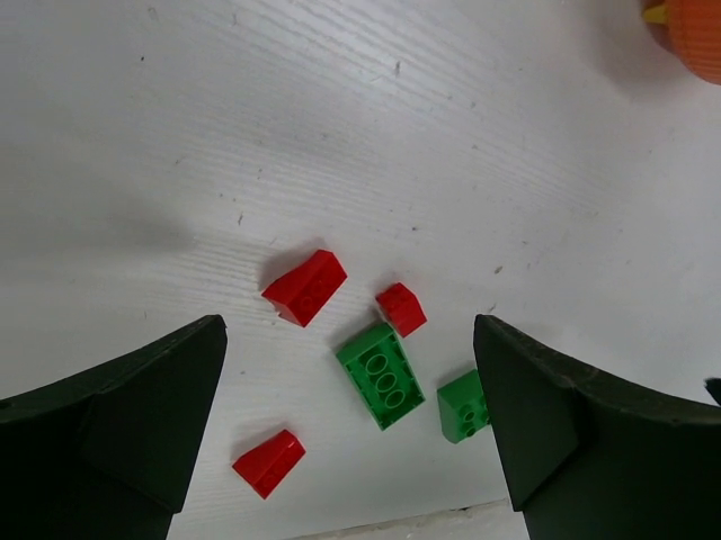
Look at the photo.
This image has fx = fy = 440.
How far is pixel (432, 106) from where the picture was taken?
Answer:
19.2 cm.
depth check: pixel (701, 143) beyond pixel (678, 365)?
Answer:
No.
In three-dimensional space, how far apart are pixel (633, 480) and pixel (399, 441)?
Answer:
24.1 cm.
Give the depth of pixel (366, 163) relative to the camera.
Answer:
19.1 cm.
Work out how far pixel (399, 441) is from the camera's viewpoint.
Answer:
28.9 cm.
